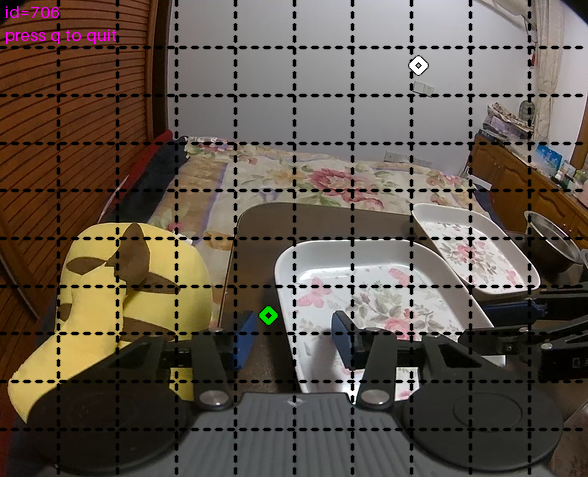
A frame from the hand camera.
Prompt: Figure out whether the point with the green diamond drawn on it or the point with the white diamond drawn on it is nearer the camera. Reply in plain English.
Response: The point with the green diamond drawn on it is the nearer one.

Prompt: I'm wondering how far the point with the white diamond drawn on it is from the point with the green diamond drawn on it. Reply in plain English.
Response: Just about 2018 millimeters.

